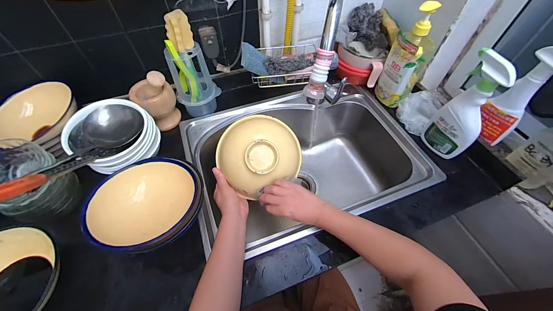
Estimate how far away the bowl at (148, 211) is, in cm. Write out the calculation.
Edge pixels: (84, 236), (200, 177)
Actual size ≈ 25.3 cm
Size in pixels = sqrt((200 - 84)^2 + (236 - 177)^2) = 130 px
Focal length ≈ 240 px
Depth = focal length * actual size / size in pixels = 240 * 25.3 / 130 = 46.7 cm
